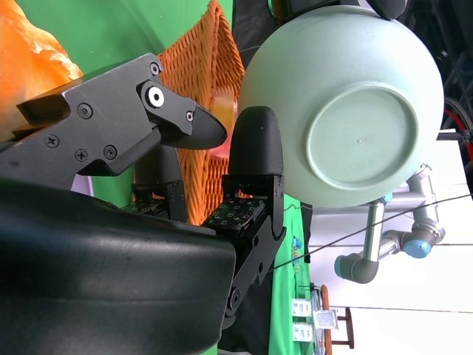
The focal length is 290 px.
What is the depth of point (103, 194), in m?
0.240
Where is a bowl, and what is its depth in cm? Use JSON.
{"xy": [349, 81], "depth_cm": 21.8}
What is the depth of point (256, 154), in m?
0.131
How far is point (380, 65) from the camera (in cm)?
21.9
